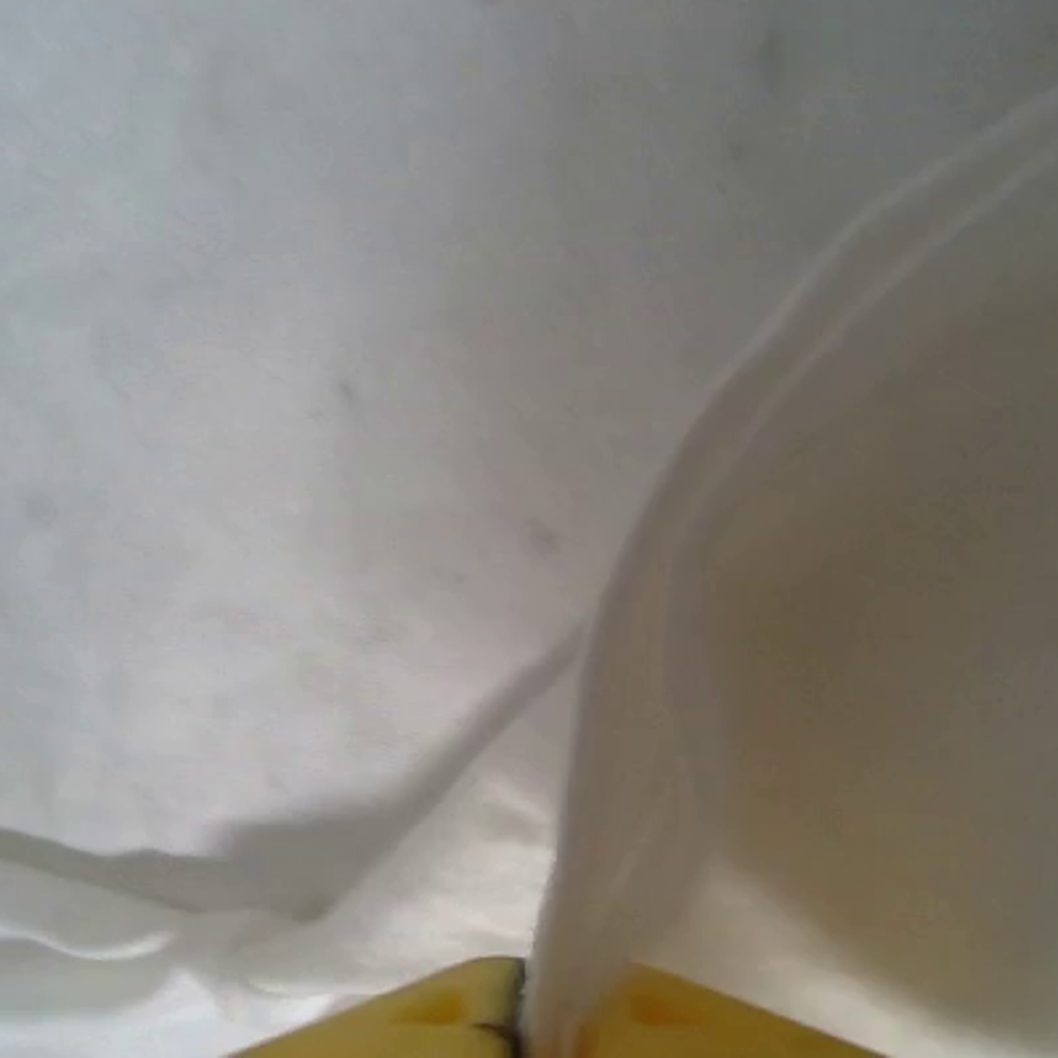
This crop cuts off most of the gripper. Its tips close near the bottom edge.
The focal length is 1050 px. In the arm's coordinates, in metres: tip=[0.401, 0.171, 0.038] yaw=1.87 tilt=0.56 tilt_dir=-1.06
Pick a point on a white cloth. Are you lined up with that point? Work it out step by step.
White cloth: at (213, 348)
Where the gripper would land: (637, 888)
Error right in the image ≈ -0.056 m
Error up in the image ≈ 0.045 m
Image right, in the arm's axes = (cos(yaw), sin(yaw)) = (cos(1.87), sin(1.87)) = (-0.295, 0.956)
Image up, in the arm's axes = (-sin(yaw), cos(yaw)) = (-0.956, -0.295)
Move = error right × image right + error up × image up = -0.056 × (-0.295, 0.956) + 0.045 × (-0.956, -0.295) = (-0.026, -0.067) m
Goal = tip + move = (0.401, 0.171) + (-0.026, -0.067) = (0.375, 0.104) m
Length of the move = √((-0.026)² + (-0.067)²) = 0.072 m
Lined up (within 0.02 m)? 0.072 ≥ 0.02, so no
